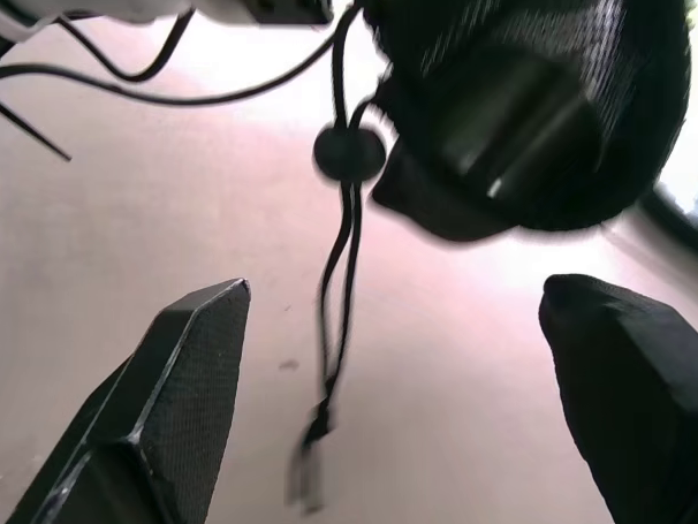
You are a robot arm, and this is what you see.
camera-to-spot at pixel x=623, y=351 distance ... 68mm.
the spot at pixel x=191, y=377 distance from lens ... 69mm.
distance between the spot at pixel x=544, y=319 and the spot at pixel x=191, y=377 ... 74mm.
